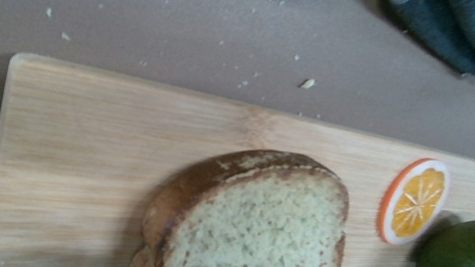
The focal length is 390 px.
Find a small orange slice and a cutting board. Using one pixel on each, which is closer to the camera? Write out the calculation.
Small orange slice: at (416, 196), depth ≈ 23.3 cm
Cutting board: at (91, 139), depth ≈ 14.3 cm
Depths: 14.3 < 23.3
Closer to the camera: cutting board
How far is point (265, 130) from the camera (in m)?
0.175
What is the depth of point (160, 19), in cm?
15.0
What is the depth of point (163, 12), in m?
0.149
